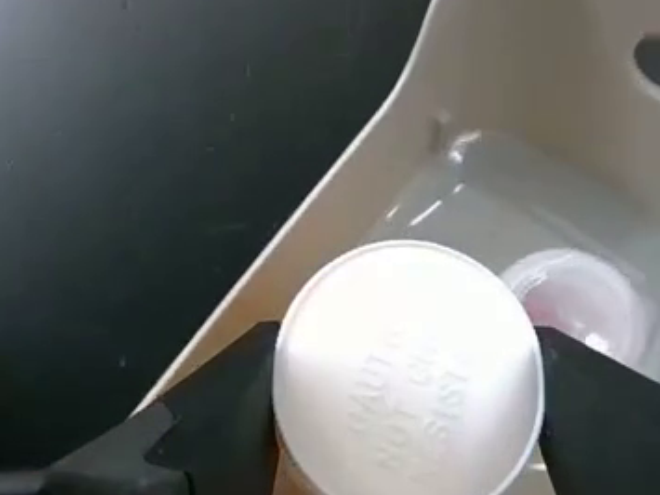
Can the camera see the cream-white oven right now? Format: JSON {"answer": false}
